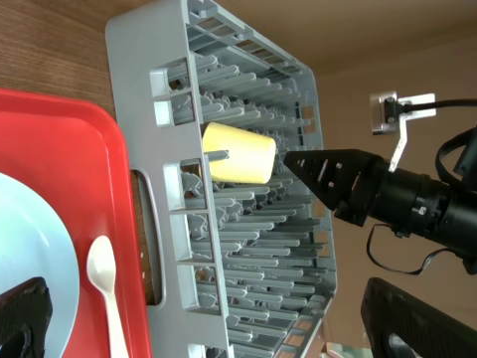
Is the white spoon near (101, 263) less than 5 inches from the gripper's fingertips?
Nope
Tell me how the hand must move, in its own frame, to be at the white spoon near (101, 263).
Left: 4.0 inches / down: 5.2 inches / forward: 6.5 inches
